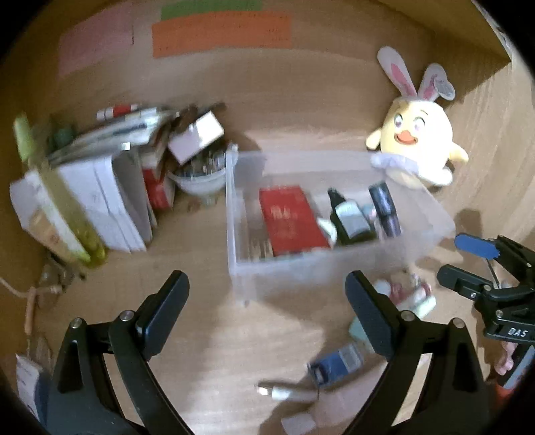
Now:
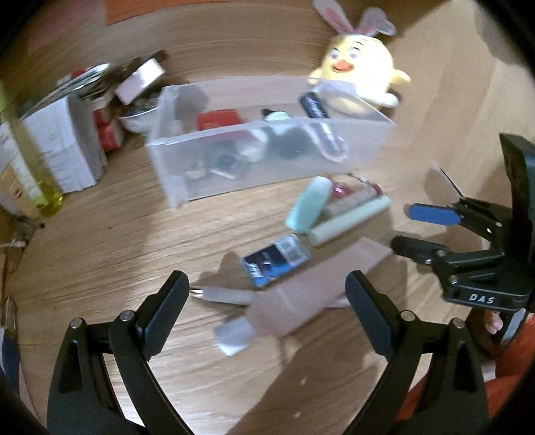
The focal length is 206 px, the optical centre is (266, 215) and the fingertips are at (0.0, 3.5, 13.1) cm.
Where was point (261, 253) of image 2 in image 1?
[325, 360]
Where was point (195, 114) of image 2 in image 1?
[258, 188]
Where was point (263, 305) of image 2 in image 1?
[324, 404]
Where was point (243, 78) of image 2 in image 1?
[310, 153]
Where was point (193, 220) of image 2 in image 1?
[261, 320]
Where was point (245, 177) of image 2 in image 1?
[311, 278]
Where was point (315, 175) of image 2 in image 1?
[375, 277]
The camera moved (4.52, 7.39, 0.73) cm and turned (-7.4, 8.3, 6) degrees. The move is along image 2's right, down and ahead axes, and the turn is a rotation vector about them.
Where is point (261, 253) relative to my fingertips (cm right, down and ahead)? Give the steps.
Match in image 1: (325, 360)
Lens distortion: too large to triangulate
Estimated depth ~ 15.8 cm
Right of the camera = (x - centre x) * depth / focal length = (261 - 266) * 15.8 / 206 = -0.4 cm
Down from the camera = (y - centre y) * depth / focal length = (253 - 215) * 15.8 / 206 = 2.9 cm
From the fingertips = (right, down, depth) - fingertips = (-0.4, 2.9, 15.8) - (0.0, 3.5, 13.1) = (-0.4, -0.6, 2.7) cm
If I closed now, would that point be between the fingertips? no
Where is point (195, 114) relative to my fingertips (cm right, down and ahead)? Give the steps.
Match in image 1: (258, 188)
Lens distortion: too large to triangulate
Estimated depth ~ 26.1 cm
Right of the camera ~ -10.4 cm
Down from the camera ~ -14.8 cm
From the fingertips = (right, down, depth) - fingertips = (-10.4, -14.8, 26.1) - (0.0, 3.5, 13.1) = (-10.4, -18.3, 13.0) cm
If I closed now, would that point be between the fingertips? no
